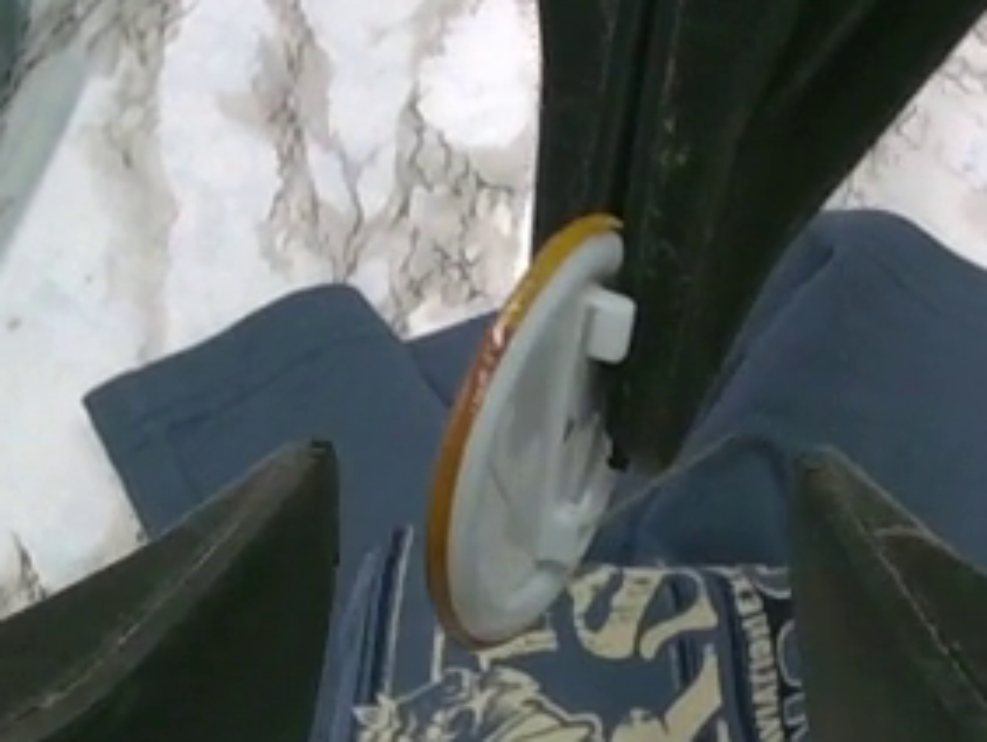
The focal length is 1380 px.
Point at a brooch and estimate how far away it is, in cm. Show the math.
Position in the image: (530, 439)
Edges: (481, 645), (589, 214)
Span in pixels = sqrt((589 - 481)**2 + (645 - 214)**2) = 444 px
True span ~ 4.1 cm
Distance = focal length * true span / span in pixels = 1380 * 4.1 / 444 = 12.7 cm
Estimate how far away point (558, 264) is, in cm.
12.3
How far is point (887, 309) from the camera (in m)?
0.460
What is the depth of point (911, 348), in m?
0.456
